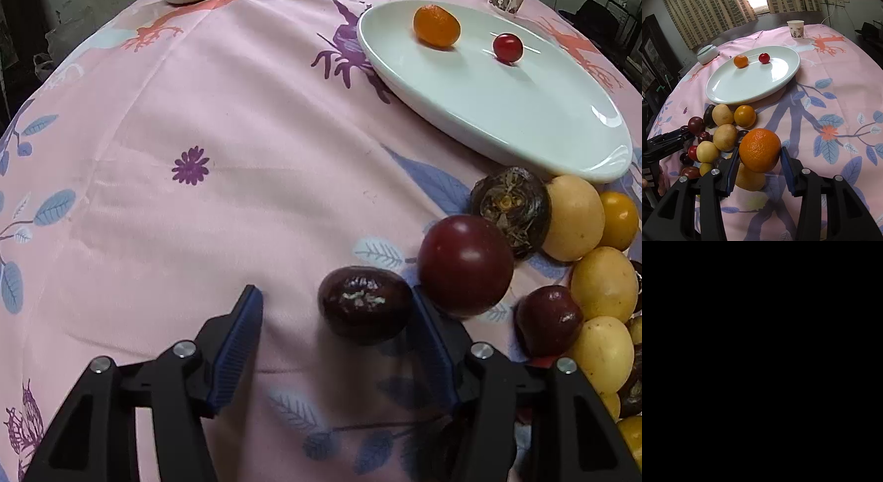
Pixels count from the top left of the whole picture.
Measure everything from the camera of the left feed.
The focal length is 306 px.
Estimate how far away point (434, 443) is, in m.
0.089
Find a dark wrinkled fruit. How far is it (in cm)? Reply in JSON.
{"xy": [364, 301], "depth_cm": 9.8}
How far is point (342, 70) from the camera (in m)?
0.209
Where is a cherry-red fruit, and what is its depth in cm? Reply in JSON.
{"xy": [509, 46], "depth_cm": 22.7}
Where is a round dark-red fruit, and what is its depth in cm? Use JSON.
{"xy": [465, 263], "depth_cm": 9.8}
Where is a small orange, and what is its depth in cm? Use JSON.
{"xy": [435, 27], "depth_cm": 22.2}
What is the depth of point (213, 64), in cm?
22.5
